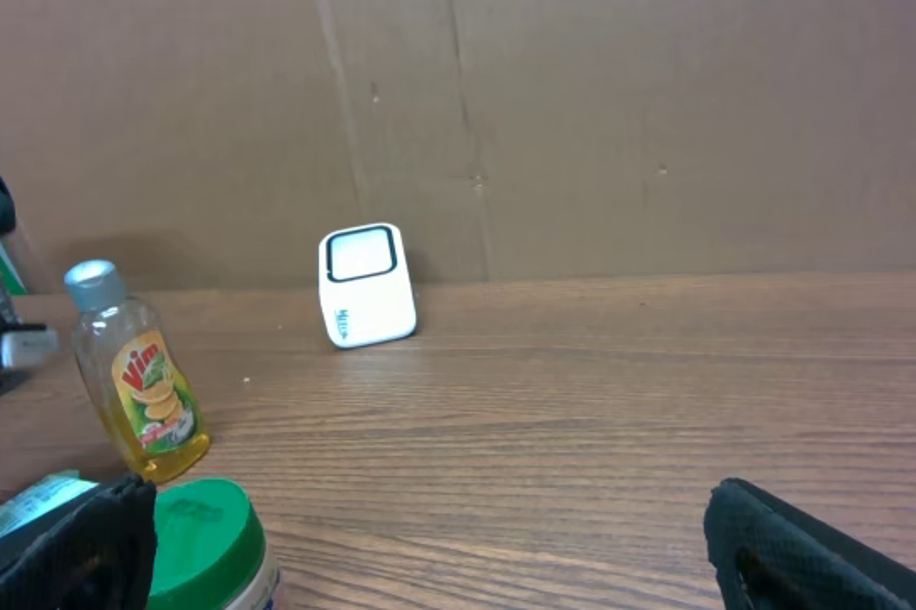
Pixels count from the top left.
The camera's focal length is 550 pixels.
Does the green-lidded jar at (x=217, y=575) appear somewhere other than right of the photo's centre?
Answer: Yes.
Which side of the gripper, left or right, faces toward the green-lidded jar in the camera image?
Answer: Left.
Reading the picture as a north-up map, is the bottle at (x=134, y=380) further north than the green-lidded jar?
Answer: Yes.
